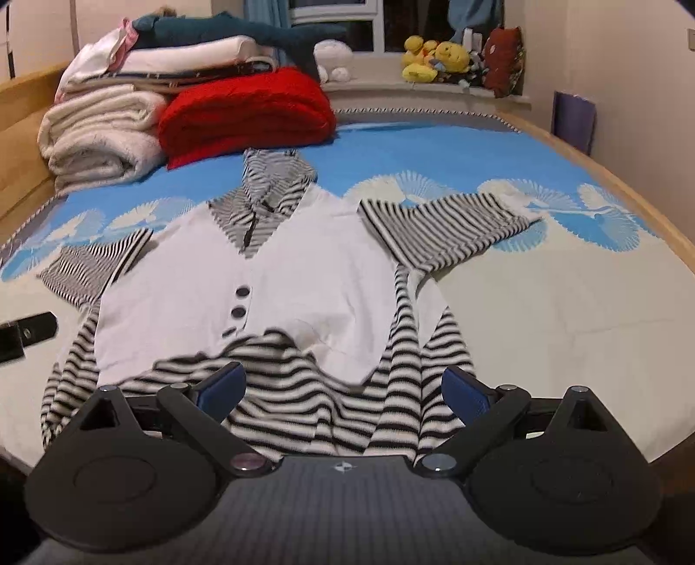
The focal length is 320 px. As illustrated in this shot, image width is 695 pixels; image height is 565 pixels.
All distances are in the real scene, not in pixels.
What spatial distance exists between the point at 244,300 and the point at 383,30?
224.9 centimetres

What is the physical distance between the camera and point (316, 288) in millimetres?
438

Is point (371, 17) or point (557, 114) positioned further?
point (371, 17)

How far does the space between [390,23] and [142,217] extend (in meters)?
2.092

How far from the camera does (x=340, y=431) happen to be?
0.280 meters

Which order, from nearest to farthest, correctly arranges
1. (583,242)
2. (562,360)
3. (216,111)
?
(562,360) < (583,242) < (216,111)

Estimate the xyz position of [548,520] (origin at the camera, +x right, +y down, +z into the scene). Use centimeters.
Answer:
(3.3, 3.8, 3.5)

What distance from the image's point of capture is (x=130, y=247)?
0.509m

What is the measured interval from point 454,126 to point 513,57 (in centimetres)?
56.9

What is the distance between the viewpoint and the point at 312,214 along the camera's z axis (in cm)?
60.0

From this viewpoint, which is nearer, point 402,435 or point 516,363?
point 402,435

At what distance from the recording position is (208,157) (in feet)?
3.075

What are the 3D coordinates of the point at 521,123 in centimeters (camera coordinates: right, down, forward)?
(76.5, -72.7, 113.3)

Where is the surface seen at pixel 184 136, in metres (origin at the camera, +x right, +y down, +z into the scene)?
(-0.521, -0.493, 0.867)

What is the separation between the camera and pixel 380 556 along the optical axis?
0.035 m

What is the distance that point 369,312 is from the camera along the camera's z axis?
15.74 inches

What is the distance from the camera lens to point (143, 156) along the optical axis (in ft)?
2.821

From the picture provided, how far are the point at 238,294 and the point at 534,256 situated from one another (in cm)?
46.9

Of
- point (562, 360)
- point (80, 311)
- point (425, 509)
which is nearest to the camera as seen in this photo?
point (425, 509)

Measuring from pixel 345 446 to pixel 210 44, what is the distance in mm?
1178

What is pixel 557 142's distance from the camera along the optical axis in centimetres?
89.6

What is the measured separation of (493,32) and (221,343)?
1824mm

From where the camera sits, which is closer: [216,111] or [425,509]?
[425,509]
